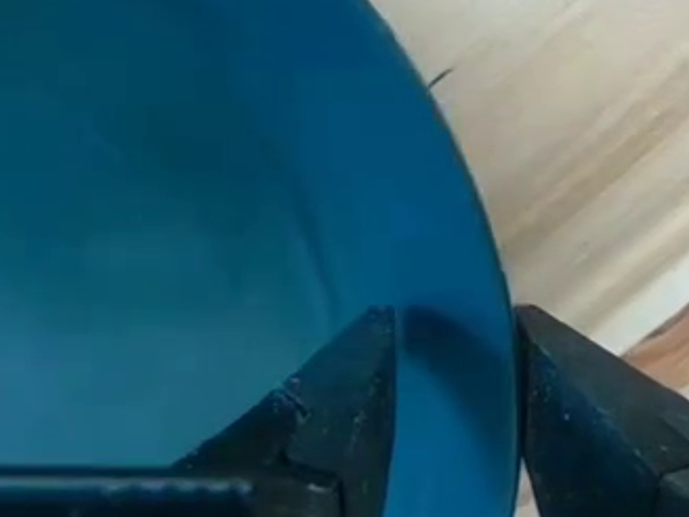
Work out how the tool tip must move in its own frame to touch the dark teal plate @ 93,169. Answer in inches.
2.3 inches to the left, 1.0 inches up, 0.3 inches forward.
